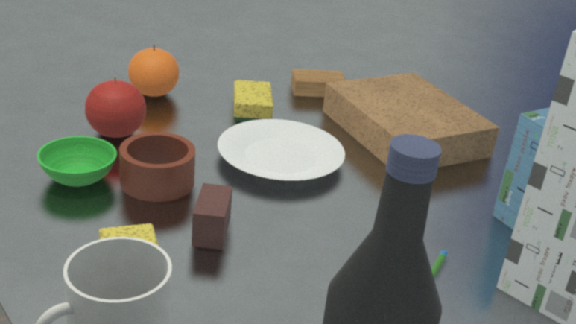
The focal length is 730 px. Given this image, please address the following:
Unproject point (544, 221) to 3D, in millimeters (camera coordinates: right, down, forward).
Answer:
(262, 61, 742)

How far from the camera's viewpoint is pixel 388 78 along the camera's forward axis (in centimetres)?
118.6

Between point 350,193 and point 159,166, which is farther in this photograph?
point 350,193

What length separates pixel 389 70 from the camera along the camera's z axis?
1358mm

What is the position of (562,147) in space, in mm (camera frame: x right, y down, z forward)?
(266, -14, 704)

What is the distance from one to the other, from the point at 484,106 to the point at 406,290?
2.840 feet

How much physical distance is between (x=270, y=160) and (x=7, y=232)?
357mm

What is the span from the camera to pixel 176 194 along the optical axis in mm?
900

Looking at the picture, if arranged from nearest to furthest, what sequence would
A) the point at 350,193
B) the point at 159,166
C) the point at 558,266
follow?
the point at 558,266, the point at 159,166, the point at 350,193

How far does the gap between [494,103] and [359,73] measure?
0.246 metres

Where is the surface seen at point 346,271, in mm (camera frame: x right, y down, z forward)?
(37, 70, 467)

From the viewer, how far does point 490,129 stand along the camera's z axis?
3.459ft

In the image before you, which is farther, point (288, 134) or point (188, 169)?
point (288, 134)

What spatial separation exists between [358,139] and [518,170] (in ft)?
0.888

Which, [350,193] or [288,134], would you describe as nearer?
[350,193]

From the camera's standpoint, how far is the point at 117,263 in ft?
2.124

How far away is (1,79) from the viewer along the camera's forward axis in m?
1.159

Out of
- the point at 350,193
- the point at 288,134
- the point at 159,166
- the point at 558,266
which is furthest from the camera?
the point at 288,134

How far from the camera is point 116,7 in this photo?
5.001 ft

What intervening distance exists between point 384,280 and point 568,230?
35.8 centimetres

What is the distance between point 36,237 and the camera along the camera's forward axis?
80.7 centimetres

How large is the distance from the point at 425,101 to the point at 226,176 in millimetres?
350

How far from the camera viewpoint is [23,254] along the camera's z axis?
78.0 centimetres
